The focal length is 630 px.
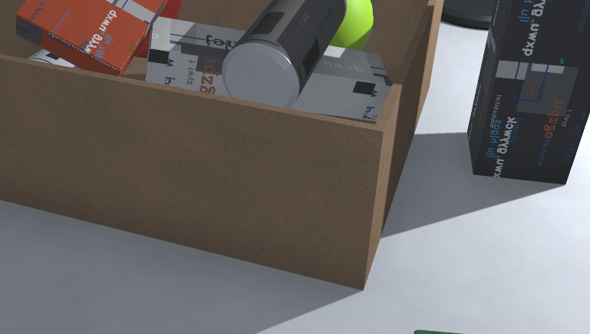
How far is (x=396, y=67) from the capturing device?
63.4cm

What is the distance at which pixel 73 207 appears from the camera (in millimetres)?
451

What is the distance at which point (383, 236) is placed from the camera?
1.476 feet

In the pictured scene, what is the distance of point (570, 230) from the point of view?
0.460m

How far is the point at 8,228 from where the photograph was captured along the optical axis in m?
0.446

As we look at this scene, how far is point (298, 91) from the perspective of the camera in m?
0.402

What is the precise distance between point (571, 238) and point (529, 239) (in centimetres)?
3.2

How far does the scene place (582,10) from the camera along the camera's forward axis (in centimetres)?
42.7

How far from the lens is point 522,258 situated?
43.5cm

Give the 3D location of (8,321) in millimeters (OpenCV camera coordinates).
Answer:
(-170, 92, 378)

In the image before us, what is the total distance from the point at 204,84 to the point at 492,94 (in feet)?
0.714

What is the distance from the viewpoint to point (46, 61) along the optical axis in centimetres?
52.2

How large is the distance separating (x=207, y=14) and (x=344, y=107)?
9.32 inches

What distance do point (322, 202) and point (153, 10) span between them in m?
0.198

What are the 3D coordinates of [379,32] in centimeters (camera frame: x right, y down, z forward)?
(8.3, -13.3, 62.0)

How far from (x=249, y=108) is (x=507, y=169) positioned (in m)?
0.251

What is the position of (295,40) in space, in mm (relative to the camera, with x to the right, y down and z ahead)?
(1, -82, 407)

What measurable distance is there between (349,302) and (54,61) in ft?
1.043
